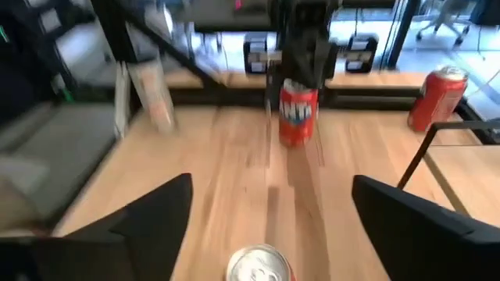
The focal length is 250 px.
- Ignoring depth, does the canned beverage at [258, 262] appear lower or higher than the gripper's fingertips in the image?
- lower
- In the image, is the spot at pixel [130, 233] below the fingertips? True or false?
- true
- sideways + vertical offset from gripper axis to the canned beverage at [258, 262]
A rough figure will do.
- 1 centimeter left, 12 centimeters down
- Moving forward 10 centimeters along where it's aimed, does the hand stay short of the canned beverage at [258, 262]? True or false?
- false
